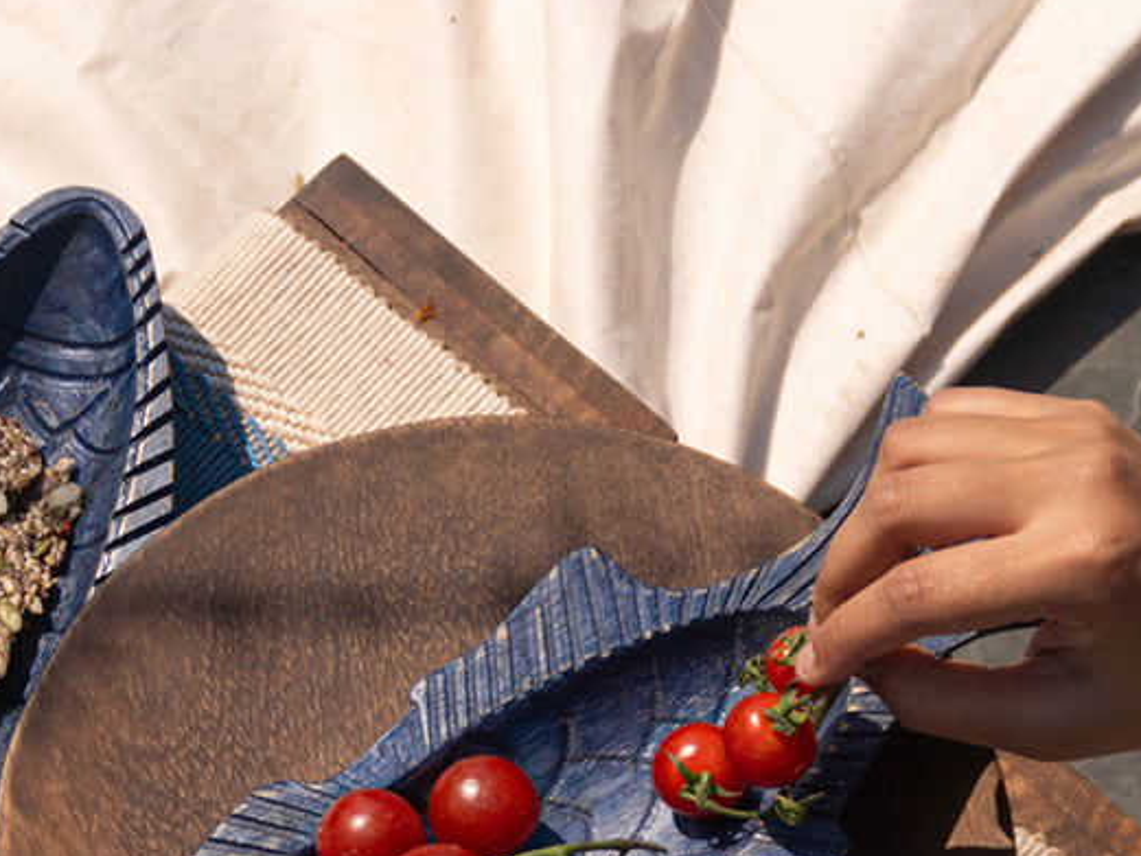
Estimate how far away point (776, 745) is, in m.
0.987
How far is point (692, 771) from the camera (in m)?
1.006
